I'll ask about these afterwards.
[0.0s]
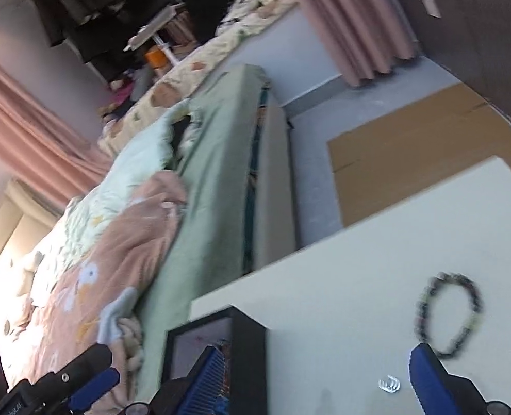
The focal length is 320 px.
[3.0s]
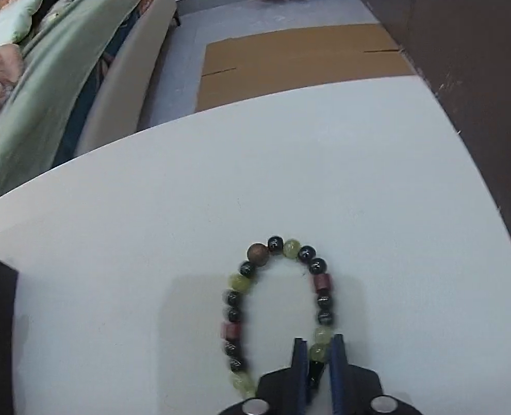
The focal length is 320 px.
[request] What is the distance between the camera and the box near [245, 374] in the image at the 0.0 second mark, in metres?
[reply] 0.26 meters or so.
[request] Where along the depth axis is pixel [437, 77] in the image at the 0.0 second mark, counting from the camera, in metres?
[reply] Somewhere near 1.24 meters.
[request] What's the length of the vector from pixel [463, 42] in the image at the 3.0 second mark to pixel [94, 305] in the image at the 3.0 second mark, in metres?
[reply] Somewhere around 0.84 meters.
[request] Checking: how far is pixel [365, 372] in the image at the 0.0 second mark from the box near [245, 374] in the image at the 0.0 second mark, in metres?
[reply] Estimated: 0.11 meters.
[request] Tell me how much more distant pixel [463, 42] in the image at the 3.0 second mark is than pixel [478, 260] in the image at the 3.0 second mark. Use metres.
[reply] Approximately 0.45 meters.
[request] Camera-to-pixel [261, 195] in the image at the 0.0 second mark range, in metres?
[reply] It's roughly 0.90 meters from the lens.
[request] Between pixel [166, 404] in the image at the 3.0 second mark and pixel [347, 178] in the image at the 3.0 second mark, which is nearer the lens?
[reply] Pixel [166, 404] in the image at the 3.0 second mark is the nearer one.
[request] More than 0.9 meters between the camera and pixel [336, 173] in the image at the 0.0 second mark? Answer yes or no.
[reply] Yes
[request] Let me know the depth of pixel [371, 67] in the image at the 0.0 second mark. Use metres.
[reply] I'd estimate 1.45 meters.
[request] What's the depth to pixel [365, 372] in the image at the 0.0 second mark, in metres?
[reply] Approximately 0.22 meters.
